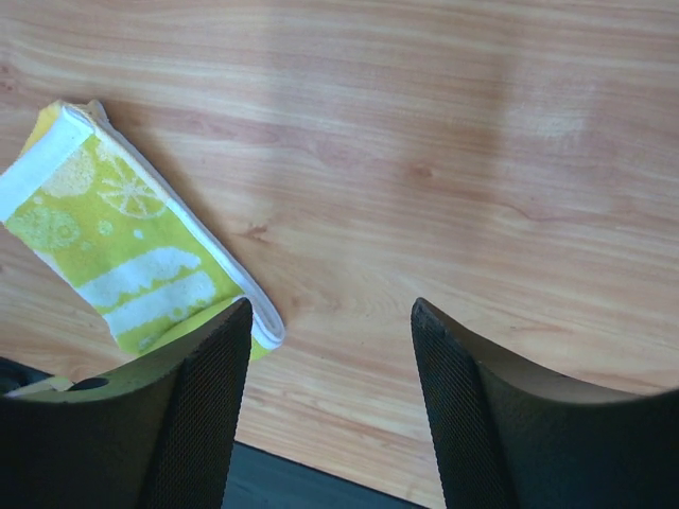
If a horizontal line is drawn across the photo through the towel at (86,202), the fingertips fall below it.
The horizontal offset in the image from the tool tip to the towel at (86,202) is 16.2 centimeters to the left.
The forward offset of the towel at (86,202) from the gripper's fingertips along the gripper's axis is 11.7 centimeters.
